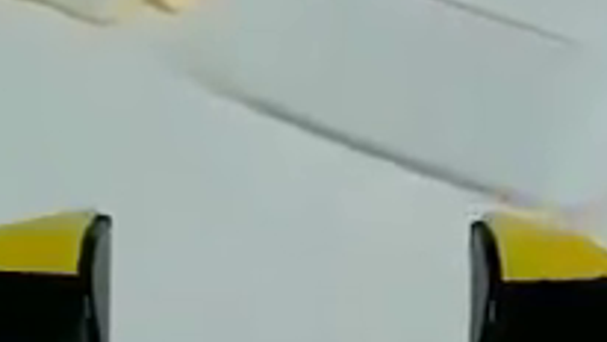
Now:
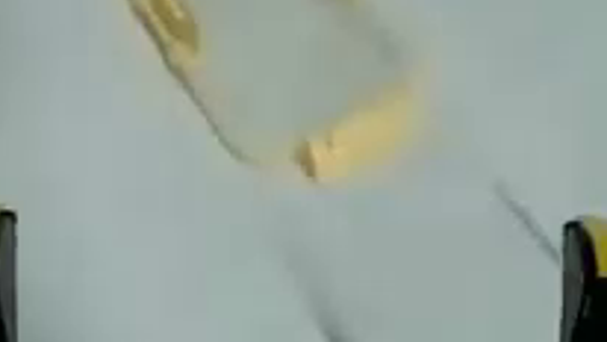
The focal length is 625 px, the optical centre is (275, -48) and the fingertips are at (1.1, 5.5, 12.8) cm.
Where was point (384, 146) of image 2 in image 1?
out of view
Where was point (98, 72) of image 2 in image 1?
out of view
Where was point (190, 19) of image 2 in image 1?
out of view
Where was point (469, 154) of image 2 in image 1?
out of view
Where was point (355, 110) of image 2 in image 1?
out of view
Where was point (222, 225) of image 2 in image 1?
[118, 71]
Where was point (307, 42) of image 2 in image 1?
out of view
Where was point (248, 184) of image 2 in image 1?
[116, 35]
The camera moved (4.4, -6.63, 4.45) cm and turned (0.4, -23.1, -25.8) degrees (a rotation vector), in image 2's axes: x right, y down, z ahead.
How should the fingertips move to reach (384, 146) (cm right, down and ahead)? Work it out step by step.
Match in image 1: out of view, so can't triangulate
Depth by eye ≈ 27.9 cm
Right of the camera ≈ 5.1 cm
Down from the camera ≈ 9.1 cm
Offset = (right, down, depth) - fingertips = (5.1, 9.1, 27.9) - (1.1, 5.5, 12.8) = (4.0, 3.6, 15.1) cm
Between the fingers? no
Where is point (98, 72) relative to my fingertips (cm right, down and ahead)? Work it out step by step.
Match in image 1: out of view, so can't triangulate
Depth by eye ≈ 28.6 cm
Right of the camera ≈ -8.5 cm
Down from the camera ≈ 5.7 cm
Offset = (right, down, depth) - fingertips = (-8.5, 5.7, 28.6) - (1.1, 5.5, 12.8) = (-9.6, 0.2, 15.8) cm
Between the fingers? no
